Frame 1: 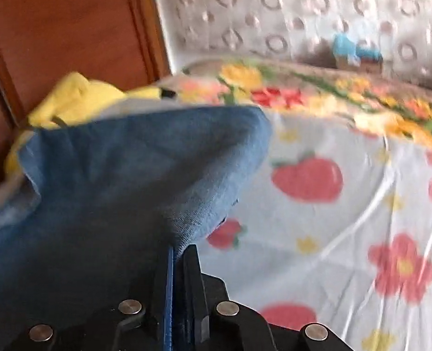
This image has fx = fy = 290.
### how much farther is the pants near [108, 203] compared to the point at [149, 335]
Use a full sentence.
Relative to the camera, the pants near [108, 203] are deeper than the point at [149, 335] by 12 centimetres.

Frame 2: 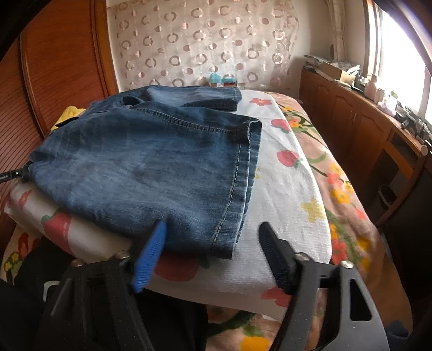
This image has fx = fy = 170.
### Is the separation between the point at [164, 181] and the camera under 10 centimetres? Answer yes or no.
No.

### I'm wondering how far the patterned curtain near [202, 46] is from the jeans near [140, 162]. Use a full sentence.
Between the jeans near [140, 162] and the patterned curtain near [202, 46], the distance is 203 centimetres.

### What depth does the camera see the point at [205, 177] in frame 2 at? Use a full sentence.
Along the camera's viewing axis, the point at [205, 177] in frame 2 is 18 centimetres out.

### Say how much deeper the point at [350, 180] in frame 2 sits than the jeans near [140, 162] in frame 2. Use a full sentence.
The camera's distance to the point at [350, 180] in frame 2 is greater than its distance to the jeans near [140, 162] in frame 2 by 79 centimetres.

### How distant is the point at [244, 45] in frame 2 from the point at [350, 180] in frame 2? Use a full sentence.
The vector from the point at [350, 180] in frame 2 to the point at [244, 45] in frame 2 has a length of 179 centimetres.

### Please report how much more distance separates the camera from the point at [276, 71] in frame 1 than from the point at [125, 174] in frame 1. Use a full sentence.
The point at [276, 71] in frame 1 is farther from the camera than the point at [125, 174] in frame 1 by 105 centimetres.

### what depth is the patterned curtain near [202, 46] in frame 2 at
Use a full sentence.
Relative to the camera, the patterned curtain near [202, 46] in frame 2 sits at a depth of 151 centimetres.

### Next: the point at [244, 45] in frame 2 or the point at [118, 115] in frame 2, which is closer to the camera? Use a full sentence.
Of the point at [118, 115] in frame 2 and the point at [244, 45] in frame 2, the one nearer the lens is the point at [118, 115] in frame 2.

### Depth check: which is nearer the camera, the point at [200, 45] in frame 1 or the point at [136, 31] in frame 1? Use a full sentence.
From the camera's viewpoint, the closer of the point at [200, 45] in frame 1 and the point at [136, 31] in frame 1 is the point at [136, 31] in frame 1.

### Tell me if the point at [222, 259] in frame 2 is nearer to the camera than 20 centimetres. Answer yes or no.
Yes.

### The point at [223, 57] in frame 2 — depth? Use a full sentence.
The estimated depth of the point at [223, 57] in frame 2 from the camera is 161 centimetres.

